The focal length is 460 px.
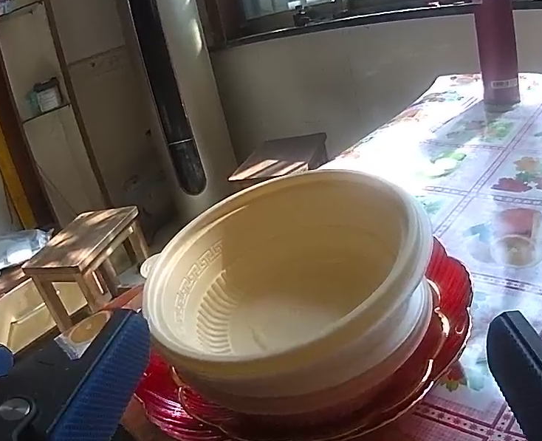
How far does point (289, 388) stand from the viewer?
17.2cm

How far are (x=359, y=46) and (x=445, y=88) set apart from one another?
991 mm

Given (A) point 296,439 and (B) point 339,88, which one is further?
(B) point 339,88

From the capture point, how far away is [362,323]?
6.48 inches

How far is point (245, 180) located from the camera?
1.43 metres

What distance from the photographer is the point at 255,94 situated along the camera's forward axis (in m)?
2.10

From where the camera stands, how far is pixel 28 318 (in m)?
1.54

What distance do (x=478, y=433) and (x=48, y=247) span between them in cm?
140.3

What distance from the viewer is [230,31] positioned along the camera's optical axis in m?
2.10

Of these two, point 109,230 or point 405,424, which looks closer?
point 405,424

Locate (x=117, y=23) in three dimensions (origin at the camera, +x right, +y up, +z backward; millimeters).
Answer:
(-749, 917, -1931)

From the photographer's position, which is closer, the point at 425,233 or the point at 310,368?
the point at 310,368

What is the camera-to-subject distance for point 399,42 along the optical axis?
1.51 metres

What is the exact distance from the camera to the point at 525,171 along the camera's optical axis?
41.5cm

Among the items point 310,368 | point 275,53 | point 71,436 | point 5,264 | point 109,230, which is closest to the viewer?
point 71,436

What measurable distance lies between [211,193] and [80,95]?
77.2cm

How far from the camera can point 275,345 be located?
22.9cm

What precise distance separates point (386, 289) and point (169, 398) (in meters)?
0.14

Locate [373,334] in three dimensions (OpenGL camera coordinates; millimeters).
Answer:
(39, -44, -168)

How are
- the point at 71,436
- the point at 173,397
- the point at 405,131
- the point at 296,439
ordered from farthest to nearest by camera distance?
the point at 405,131
the point at 173,397
the point at 296,439
the point at 71,436

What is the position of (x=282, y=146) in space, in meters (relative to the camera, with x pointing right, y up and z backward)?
(0.041, 0.268, -1.640)

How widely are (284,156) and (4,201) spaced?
128.6 cm

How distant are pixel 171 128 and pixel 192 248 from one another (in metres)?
1.81
